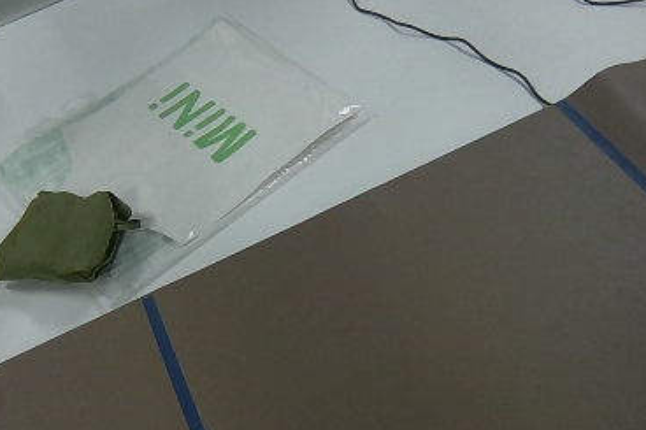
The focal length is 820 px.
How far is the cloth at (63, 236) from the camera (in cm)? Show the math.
Real size ~ 12.5 cm
Opposite edges: (6, 236), (122, 236)
Size in the image = 122 - 6 = 116 px
Depth = focal length * real size / size in the image = 820 * 12.5 / 116 = 88.4 cm
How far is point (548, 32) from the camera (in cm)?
94.6
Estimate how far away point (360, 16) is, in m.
1.03
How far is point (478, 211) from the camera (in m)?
0.67
